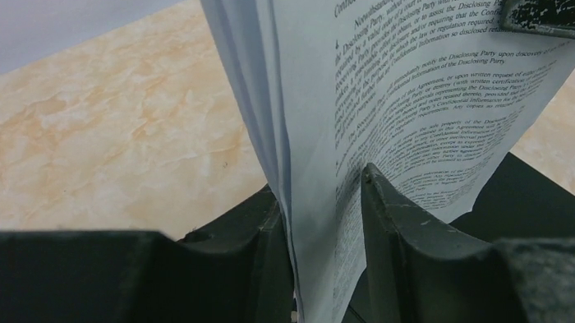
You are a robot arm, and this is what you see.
> How much approach distance remains between the fingertips and the files near (403, 52)?
Options: 5.8 cm | 2.7 cm
2.7 cm
> Relative to where the hand is now, is the files near (403, 52) left or right?
Options: left | right
right
